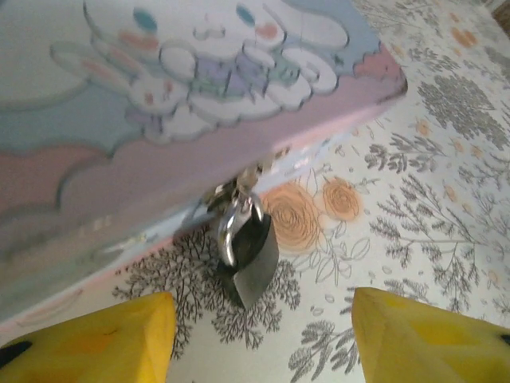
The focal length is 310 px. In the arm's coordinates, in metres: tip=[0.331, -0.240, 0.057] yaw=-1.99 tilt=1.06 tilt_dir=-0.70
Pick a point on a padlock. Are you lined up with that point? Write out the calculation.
Padlock: pixel (248, 250)
Spot straight below the gripper: (216, 324)
Error right in the image ≈ 0.001 m
Error up in the image ≈ 0.024 m
Image right, in the arm's axes = (cos(yaw), sin(yaw)) = (cos(-1.99), sin(-1.99)) = (-0.407, -0.913)
Image up, in the arm's axes = (-sin(yaw), cos(yaw)) = (0.913, -0.407)
Move = error right × image right + error up × image up = 0.001 × (-0.407, -0.913) + 0.024 × (0.913, -0.407) = (0.022, -0.011) m
Target = tip + move = (0.331, -0.240) + (0.022, -0.011) = (0.353, -0.251) m
Distance to move = √(0.022² + (-0.011)²) = 0.025 m
Lined up (within 0.02 m)? 0.025 ≥ 0.02, so no
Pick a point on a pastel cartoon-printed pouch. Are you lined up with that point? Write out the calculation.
Pastel cartoon-printed pouch: pixel (199, 96)
Spot straight below the gripper: (216, 324)
Error right in the image ≈ -0.034 m
Error up in the image ≈ 0.044 m
Image right, in the arm's axes = (cos(yaw), sin(yaw)) = (cos(-1.99), sin(-1.99)) = (-0.407, -0.913)
Image up, in the arm's axes = (-sin(yaw), cos(yaw)) = (0.913, -0.407)
Move = error right × image right + error up × image up = -0.034 × (-0.407, -0.913) + 0.044 × (0.913, -0.407) = (0.054, 0.013) m
Target = tip + move = (0.331, -0.240) + (0.054, 0.013) = (0.385, -0.227) m
Distance to move = √(0.054² + 0.013²) = 0.056 m
Lined up (within 0.02 m)? 0.056 ≥ 0.02, so no
